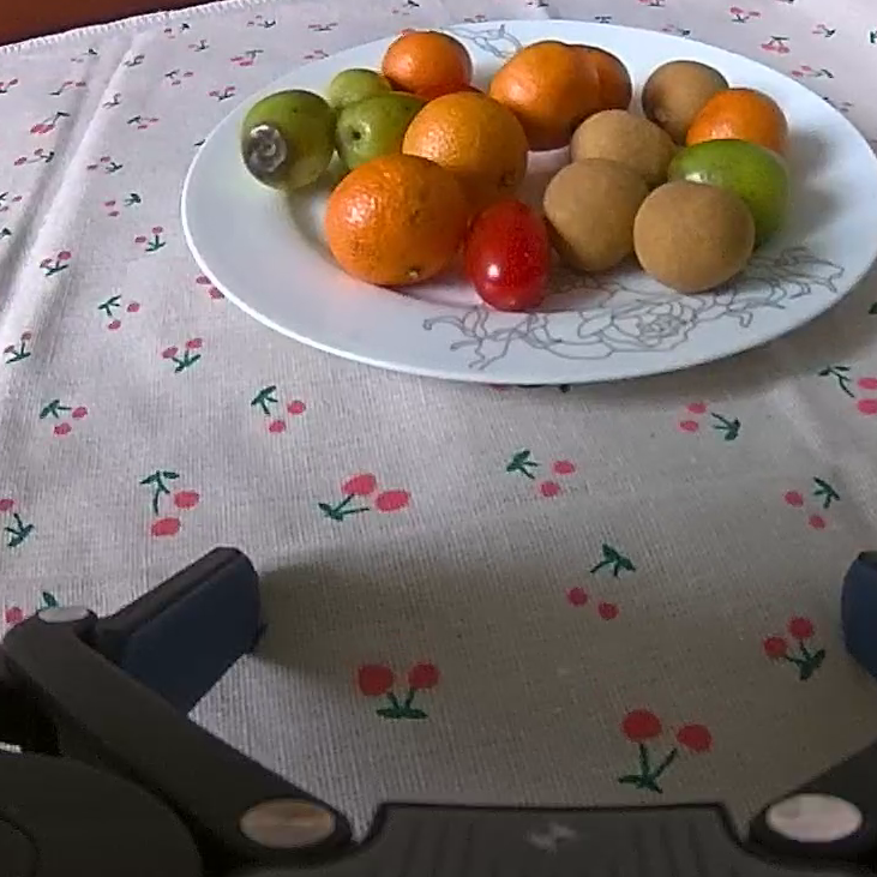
> To spot the white plate at (258,245) near the beginning of an edge-to-edge sweep of the photo, should the sweep begin at the left or right edge?
Left
> If the robot turned its wrist camera as little as possible so that the white plate at (258,245) ended up dead centre, would it turn left or right?
Left
